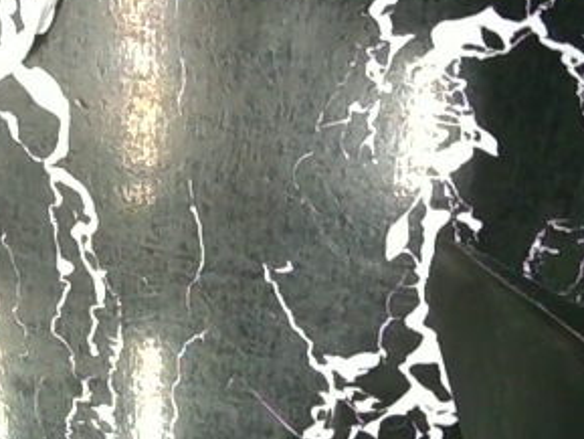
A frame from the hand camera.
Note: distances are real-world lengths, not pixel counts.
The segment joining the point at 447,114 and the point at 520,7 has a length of 36 mm.
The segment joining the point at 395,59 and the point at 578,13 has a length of 50 mm.
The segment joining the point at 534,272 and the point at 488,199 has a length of 28 mm.
